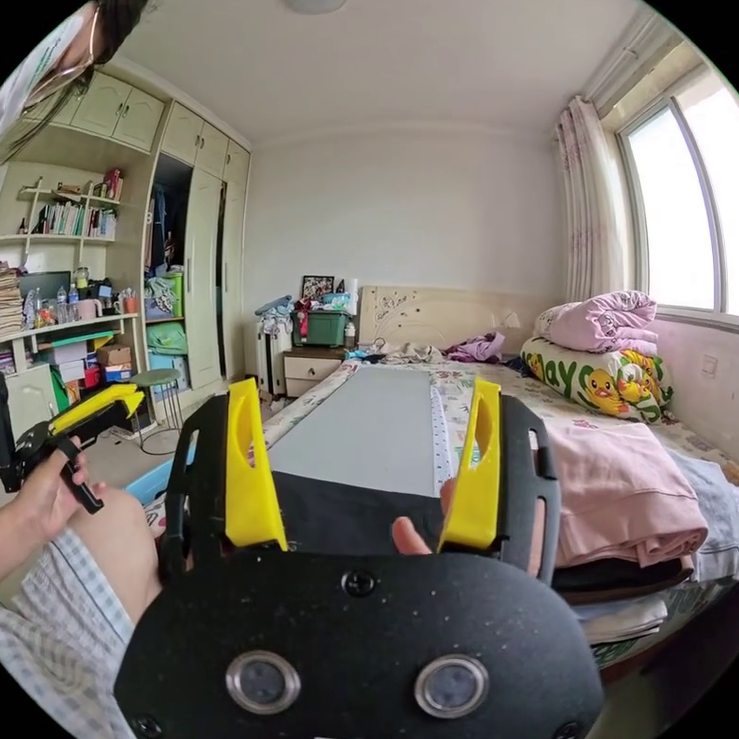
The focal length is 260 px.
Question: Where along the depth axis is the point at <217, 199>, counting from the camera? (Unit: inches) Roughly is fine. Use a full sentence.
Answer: The range from the camera to the point at <217, 199> is 81 in.

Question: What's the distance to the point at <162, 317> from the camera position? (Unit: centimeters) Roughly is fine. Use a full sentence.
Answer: From the lens, the point at <162, 317> is about 177 cm away.

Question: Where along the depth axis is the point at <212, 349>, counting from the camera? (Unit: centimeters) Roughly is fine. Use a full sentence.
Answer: The point at <212, 349> sits 237 cm from the camera.

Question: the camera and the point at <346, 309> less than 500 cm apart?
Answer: Yes.

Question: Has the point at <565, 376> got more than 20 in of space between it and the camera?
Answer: Yes.

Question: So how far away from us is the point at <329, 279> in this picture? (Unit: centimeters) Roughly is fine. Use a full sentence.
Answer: From the viewpoint of this photo, the point at <329, 279> is 254 cm away.

